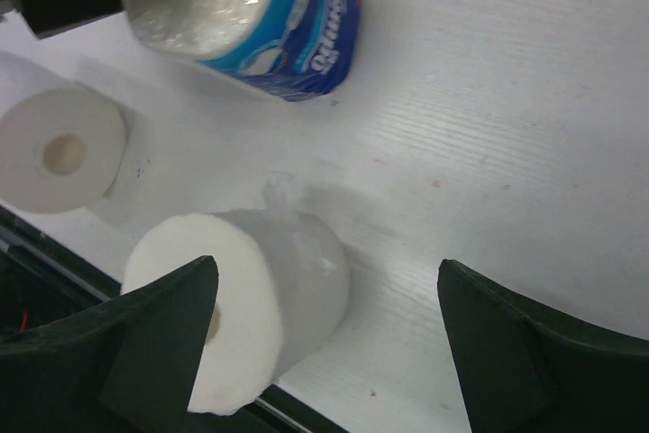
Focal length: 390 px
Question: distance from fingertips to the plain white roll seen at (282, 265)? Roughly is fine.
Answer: 63mm

